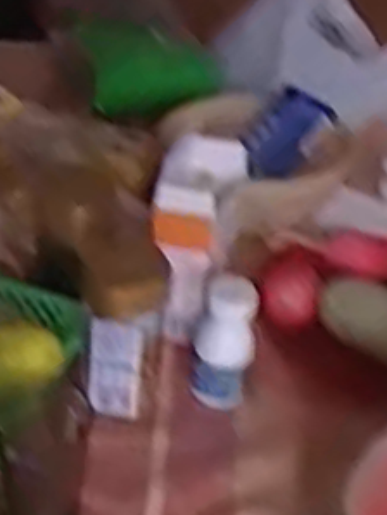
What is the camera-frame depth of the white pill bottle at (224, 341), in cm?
85.6
